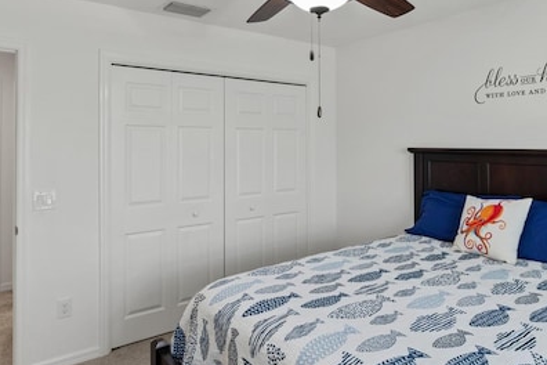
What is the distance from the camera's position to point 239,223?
3682 millimetres

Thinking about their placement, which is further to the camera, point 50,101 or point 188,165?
point 188,165

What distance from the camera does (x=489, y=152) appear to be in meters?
2.86

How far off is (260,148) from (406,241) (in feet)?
4.83

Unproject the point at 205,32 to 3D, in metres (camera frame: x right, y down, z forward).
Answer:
(-0.53, -1.16, 3.31)

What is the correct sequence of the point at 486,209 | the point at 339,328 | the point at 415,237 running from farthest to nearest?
1. the point at 415,237
2. the point at 486,209
3. the point at 339,328

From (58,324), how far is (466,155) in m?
2.93

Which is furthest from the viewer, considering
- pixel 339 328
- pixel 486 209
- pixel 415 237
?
pixel 415 237

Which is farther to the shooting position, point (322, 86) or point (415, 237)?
point (322, 86)

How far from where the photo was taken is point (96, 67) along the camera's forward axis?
2915 millimetres

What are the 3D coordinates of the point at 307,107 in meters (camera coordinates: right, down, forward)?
(0.32, -0.70, 3.98)

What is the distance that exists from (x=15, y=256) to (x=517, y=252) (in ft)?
9.60

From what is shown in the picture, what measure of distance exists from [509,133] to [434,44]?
0.88m

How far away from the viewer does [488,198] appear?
8.89 feet

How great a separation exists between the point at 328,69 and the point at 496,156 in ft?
5.89

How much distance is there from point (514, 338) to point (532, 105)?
1.74 meters

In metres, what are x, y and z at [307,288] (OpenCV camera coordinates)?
(0.16, 0.47, 2.03)

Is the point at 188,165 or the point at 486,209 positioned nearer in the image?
the point at 486,209

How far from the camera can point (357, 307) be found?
1.80 m

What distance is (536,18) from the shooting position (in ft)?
8.44

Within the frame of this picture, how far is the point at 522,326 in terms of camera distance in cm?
158

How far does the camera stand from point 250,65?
3.56m

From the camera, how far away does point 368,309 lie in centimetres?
178
